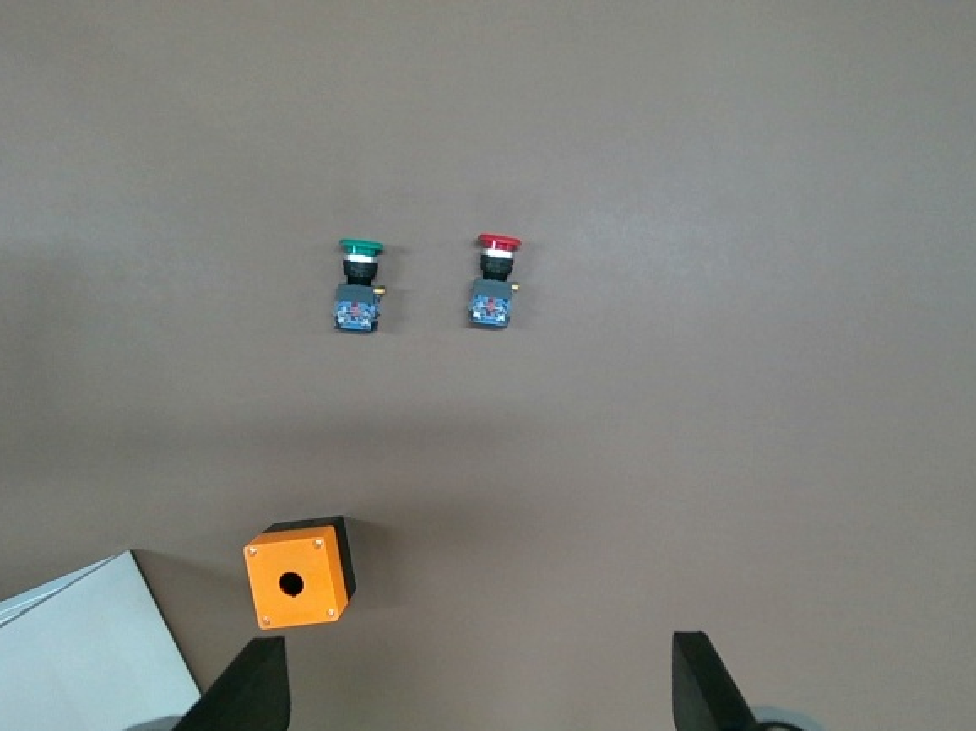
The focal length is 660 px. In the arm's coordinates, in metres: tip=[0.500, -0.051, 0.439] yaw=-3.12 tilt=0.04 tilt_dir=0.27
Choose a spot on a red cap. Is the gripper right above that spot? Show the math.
Red cap: at (492, 240)
Spot straight below the gripper: (524, 411)
Gap right in the image ~ -0.026 m
Gap up in the image ~ 0.154 m
Image right, in the arm's axes = (cos(yaw), sin(yaw)) = (cos(-3.12), sin(-3.12)) = (-1.000, -0.022)
Image up, in the arm's axes = (-sin(yaw), cos(yaw)) = (0.022, -1.000)
Move = gap right * image right + gap up * image up = -0.026 * (-1.000, -0.022) + 0.154 * (0.022, -1.000) = (0.029, -0.153) m
Goal = tip + move = (0.500, -0.051) + (0.029, -0.153) = (0.529, -0.204) m
Length of the move = sqrt(0.029**2 + (-0.153)**2) = 0.156 m
Lined up (within 0.02 m)? 0.156 >= 0.02, so no
